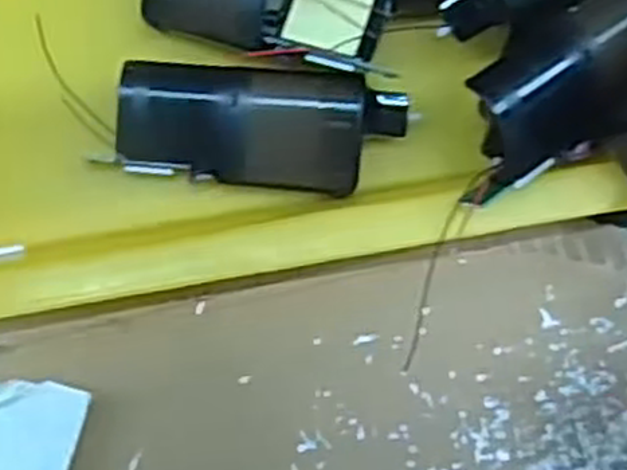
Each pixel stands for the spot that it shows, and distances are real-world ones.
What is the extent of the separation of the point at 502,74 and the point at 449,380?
0.09 meters

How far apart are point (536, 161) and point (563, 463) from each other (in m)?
0.09

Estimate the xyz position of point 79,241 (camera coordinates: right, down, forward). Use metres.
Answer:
(-0.075, 0.002, 0.315)

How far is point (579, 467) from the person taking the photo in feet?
0.99

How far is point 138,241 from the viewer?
31.7 cm

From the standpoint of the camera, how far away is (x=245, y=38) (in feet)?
1.00

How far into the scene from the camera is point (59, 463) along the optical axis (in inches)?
10.56

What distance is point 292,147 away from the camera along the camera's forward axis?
0.984ft

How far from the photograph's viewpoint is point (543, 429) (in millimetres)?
304

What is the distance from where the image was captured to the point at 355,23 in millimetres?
309

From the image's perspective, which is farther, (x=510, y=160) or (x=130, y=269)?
(x=130, y=269)

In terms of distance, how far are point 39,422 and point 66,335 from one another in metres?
0.04

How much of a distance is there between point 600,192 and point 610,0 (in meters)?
0.06

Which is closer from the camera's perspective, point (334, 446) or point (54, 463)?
point (54, 463)

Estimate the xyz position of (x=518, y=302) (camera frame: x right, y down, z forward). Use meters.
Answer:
(0.062, 0.020, 0.311)

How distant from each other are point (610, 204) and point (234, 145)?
111mm

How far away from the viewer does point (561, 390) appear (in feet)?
1.00

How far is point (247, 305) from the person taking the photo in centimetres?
30.5

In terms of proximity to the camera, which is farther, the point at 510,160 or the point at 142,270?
the point at 142,270

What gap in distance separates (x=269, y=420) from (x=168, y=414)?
3.0cm

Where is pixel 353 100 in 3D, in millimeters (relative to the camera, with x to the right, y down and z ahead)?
(12, -41, 298)
